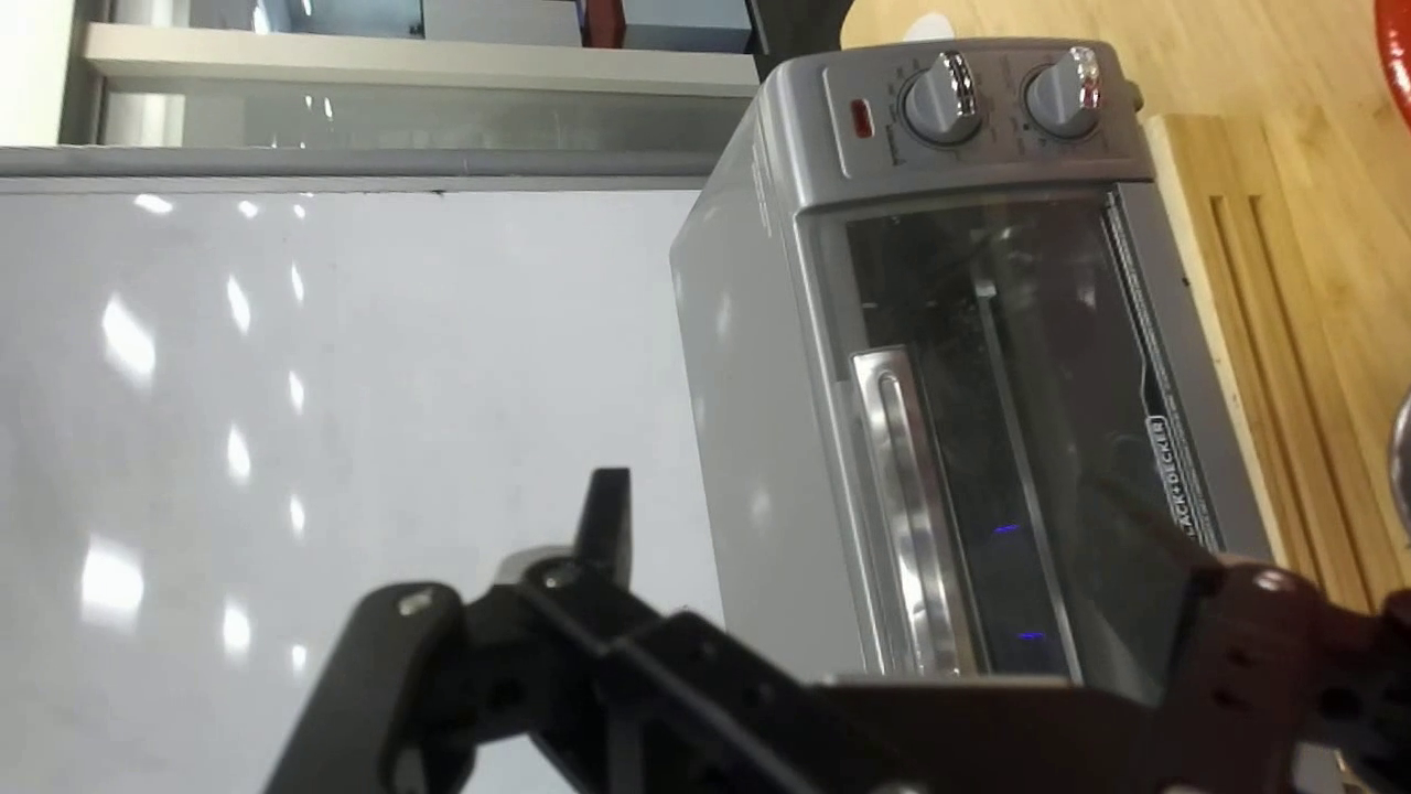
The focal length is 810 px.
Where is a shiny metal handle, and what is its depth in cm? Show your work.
Location: (898, 448)
Edges: (883, 520), (945, 507)
Span in pixels = √((945 - 883)² + (520 - 507)²) = 63 px
Physical span ≈ 2.6 cm
Depth = focal length · physical span / span in pixels = 810 · 2.6 / 63 = 33.4 cm
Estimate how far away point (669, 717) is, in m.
0.087
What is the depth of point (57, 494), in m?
0.728
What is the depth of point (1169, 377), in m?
0.363
